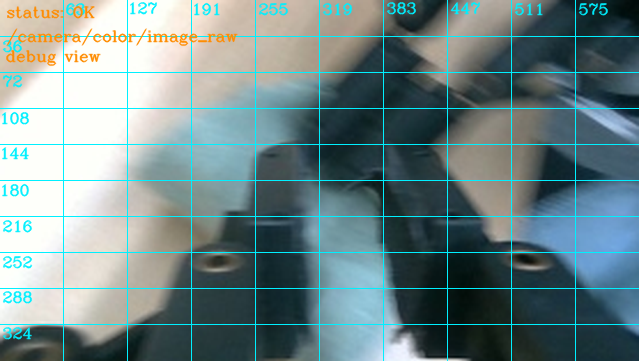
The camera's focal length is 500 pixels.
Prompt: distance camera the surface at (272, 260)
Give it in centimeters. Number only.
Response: 7.4

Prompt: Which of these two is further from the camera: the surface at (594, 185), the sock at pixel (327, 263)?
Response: surface at (594, 185)

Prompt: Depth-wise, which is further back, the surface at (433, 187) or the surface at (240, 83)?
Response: surface at (240, 83)

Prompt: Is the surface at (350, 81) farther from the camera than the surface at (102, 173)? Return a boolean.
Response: false

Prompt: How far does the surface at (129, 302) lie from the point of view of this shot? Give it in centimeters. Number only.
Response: 13.9

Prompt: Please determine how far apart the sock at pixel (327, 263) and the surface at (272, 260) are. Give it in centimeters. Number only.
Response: 5.6

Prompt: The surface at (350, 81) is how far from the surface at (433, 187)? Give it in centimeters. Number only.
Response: 4.9

